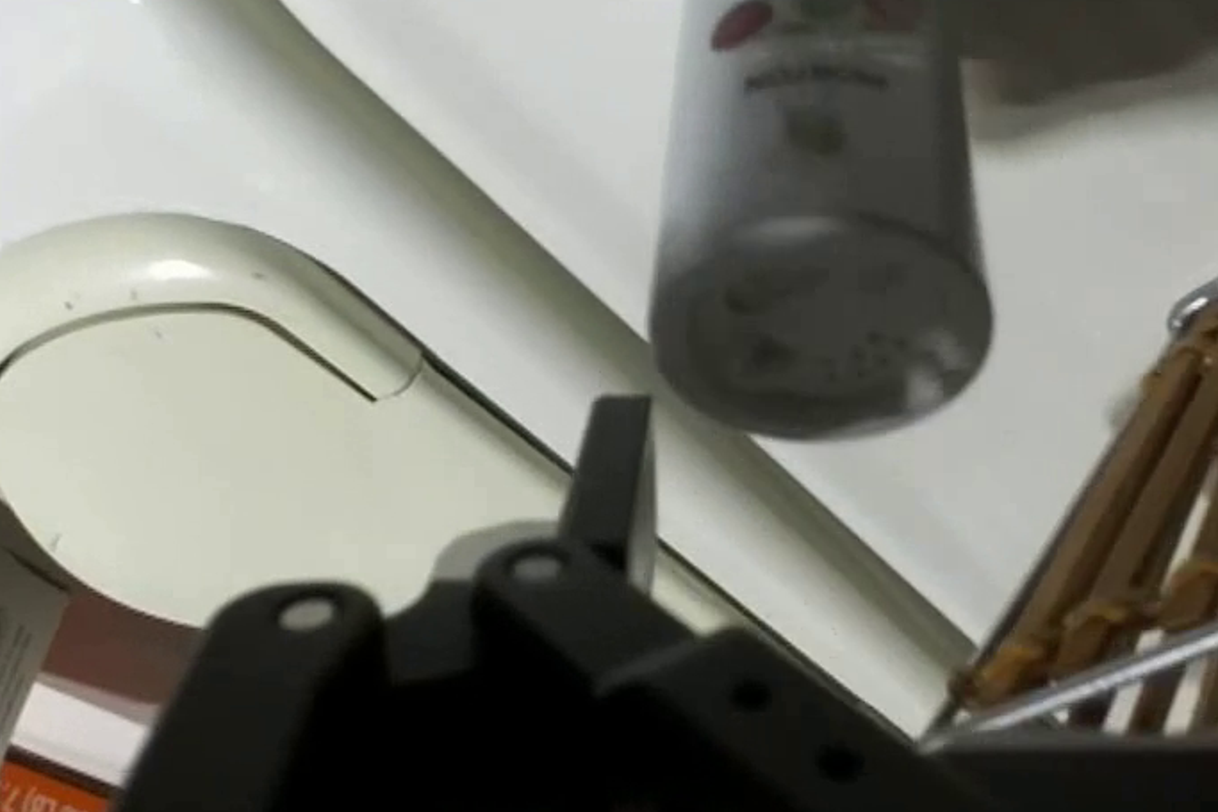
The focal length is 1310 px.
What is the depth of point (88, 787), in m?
0.484
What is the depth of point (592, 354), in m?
0.306
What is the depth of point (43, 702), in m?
0.436
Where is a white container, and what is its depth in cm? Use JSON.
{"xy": [824, 132], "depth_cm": 15.4}
